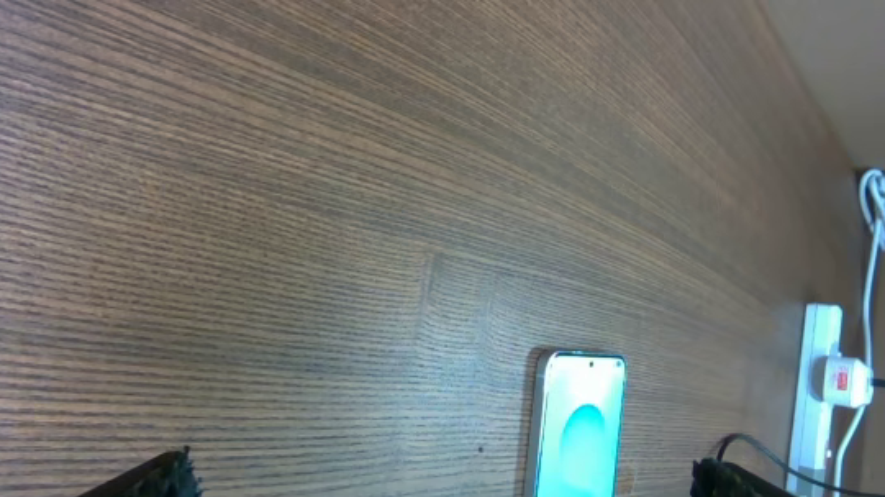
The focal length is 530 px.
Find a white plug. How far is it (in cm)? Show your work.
Location: (849, 374)
Opposite edges: (844, 406), (851, 357)
Apparent size = sqrt((851 - 844)^2 + (406 - 357)^2) = 49 px
Physical size: about 4.9 cm
Depth = focal length * physical size / apparent size = 530 * 4.9 / 49 = 53.0 cm
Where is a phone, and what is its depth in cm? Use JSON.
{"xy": [582, 378], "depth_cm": 26.6}
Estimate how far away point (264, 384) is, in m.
0.163
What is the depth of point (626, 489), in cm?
31.7
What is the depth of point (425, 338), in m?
0.206
